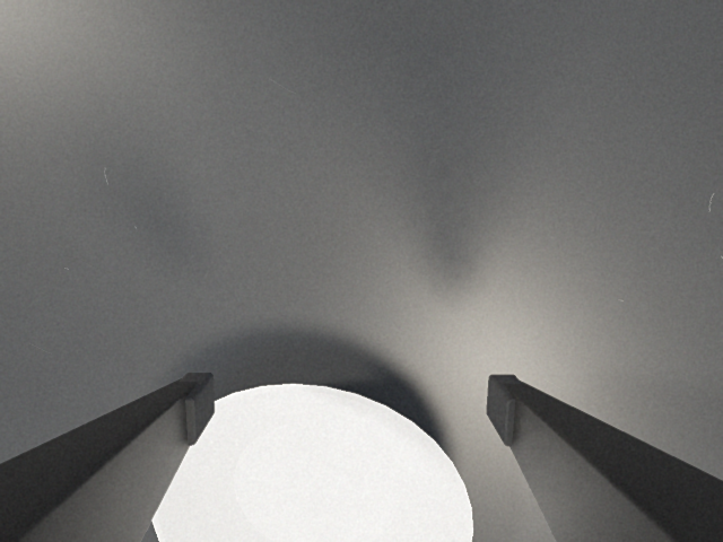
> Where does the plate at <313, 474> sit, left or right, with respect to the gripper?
left
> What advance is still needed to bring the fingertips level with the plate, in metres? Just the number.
0.054
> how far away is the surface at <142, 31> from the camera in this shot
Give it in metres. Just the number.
0.161
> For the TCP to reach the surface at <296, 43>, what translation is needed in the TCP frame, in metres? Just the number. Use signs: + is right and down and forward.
[-0.019, -0.115, 0.033]
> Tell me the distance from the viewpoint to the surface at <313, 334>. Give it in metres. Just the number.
0.193
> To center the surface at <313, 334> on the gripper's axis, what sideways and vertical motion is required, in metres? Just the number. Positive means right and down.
[-0.016, -0.004]
